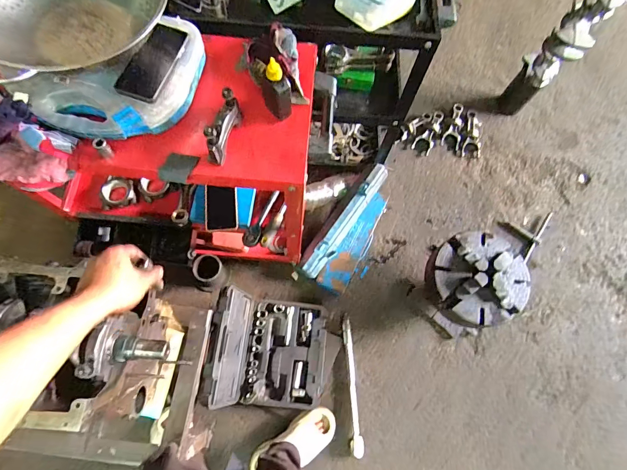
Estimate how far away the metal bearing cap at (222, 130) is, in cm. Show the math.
Endpoints: (235, 97), (208, 160)
Physical size ≈ 12.5 cm
Size in pixels = √((235 − 208)² + (160 − 97)²) = 69 px
Focal length ≈ 370 px
Distance = focal length × physical size ÷ size in pixels = 370 × 12.5 ÷ 69 = 67.0 cm
